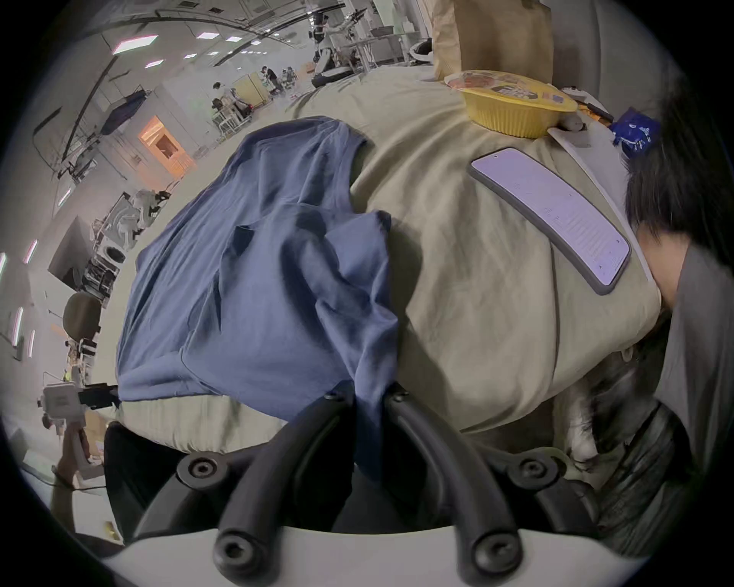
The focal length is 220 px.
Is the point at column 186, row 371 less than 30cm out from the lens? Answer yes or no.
yes

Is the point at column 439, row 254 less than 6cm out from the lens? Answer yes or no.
no

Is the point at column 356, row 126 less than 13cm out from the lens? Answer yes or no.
no

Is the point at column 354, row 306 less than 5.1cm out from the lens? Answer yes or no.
no

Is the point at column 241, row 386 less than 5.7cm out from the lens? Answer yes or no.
no

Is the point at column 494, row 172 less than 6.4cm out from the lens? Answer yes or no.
no

